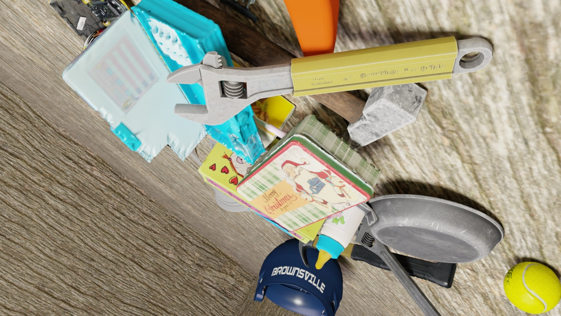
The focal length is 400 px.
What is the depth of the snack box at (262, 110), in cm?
58.1
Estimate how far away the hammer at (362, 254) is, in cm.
79.8
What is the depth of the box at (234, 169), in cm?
68.7
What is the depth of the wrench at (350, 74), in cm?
34.0
